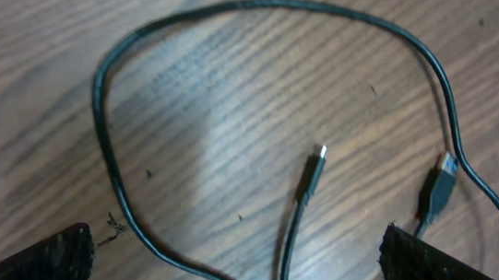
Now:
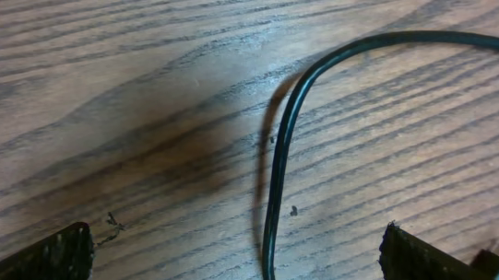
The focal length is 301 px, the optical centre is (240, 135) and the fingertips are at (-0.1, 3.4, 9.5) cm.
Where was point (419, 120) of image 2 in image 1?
[224, 75]
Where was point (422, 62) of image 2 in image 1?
[210, 31]
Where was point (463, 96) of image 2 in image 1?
[252, 47]
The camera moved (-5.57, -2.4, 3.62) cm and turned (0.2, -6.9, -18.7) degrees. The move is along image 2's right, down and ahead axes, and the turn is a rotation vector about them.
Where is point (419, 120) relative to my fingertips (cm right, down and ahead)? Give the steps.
Same point in image 1: (224, 75)
Lens distortion: small
With the camera's turn undone = (224, 75) rotated by (-0.2, 6.9, 18.7) degrees = (280, 80)
Parallax in x = 280 - 419 = -139 px
Pixels from centre = 280 - 240 = 40 px
Depth = (focal length * move right - pixels from centre * move ahead) / parallax = (301 * (-5.57) - 40 * 3.62) / (-139) = (-1676.57 - 144.8) / (-139) = -1821.37 / (-139) = 13.1 cm
Right of the camera = (x - centre x) * depth / focal length = (419 - 240) * 13.1 / 301 = 7.8 cm
Down from the camera = (y - centre y) * depth / focal length = (120 - 135) * 13.1 / 301 = -0.7 cm
From the fingertips = (right, down, depth) - fingertips = (7.8, -0.7, 13.1) - (-0.1, 3.4, 9.5) = (7.9, -4.1, 3.6) cm
Would the fingertips close on that exact spot? no
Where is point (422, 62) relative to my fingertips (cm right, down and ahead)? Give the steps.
Same point in image 1: (210, 31)
Lens distortion: small
With the camera's turn undone = (210, 31) rotated by (-0.2, 6.9, 18.7) degrees = (280, 34)
Parallax in x = 280 - 422 = -142 px
Pixels from centre = 280 - 240 = 40 px
Depth = (focal length * move right - pixels from centre * move ahead) / parallax = (301 * (-5.57) - 40 * 3.62) / (-142) = (-1676.57 - 144.8) / (-142) = -1821.37 / (-142) = 12.8 cm
Right of the camera = (x - centre x) * depth / focal length = (422 - 240) * 12.8 / 301 = 7.7 cm
Down from the camera = (y - centre y) * depth / focal length = (62 - 135) * 12.8 / 301 = -3.1 cm
From the fingertips = (right, down, depth) - fingertips = (7.7, -3.1, 12.8) - (-0.1, 3.4, 9.5) = (7.8, -6.5, 3.3) cm
Would the fingertips close on that exact spot? no
